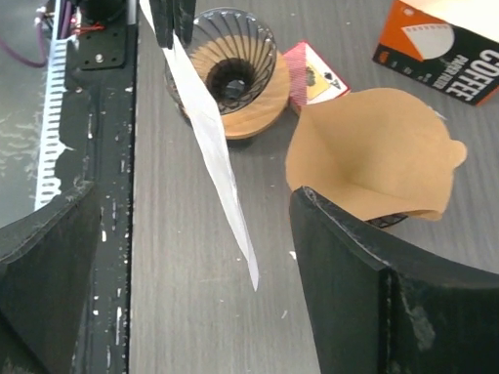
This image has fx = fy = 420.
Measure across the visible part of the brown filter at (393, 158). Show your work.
True span ≈ 10.6 cm
Opposite edges: (298, 122), (454, 182)
Apparent span = √((454 - 298)² + (182 - 122)²) = 167 px
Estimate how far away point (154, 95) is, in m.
0.570
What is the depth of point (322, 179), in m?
0.318
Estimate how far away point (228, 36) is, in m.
0.429
